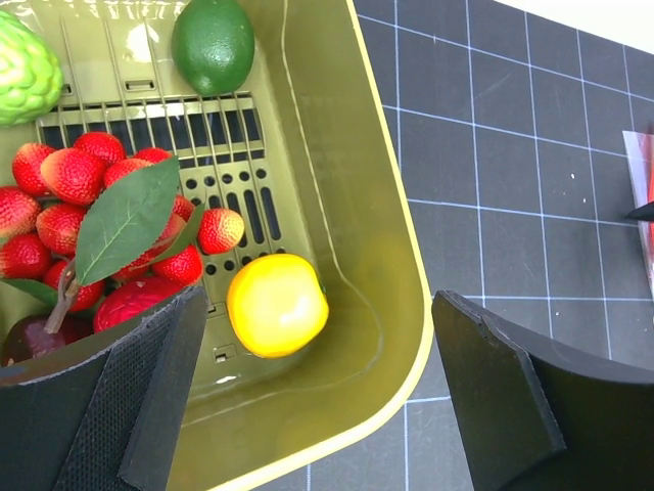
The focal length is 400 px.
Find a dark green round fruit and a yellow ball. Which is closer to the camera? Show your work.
Dark green round fruit: at (213, 43), depth ≈ 30.9 cm
Yellow ball: at (276, 305), depth ≈ 28.1 cm
Comparison: 28.1 < 30.9
Closer to the camera: yellow ball
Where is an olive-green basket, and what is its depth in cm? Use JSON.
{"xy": [409, 307], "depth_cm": 25.4}
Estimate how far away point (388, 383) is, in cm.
23.9
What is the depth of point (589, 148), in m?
0.575
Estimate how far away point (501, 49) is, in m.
0.540
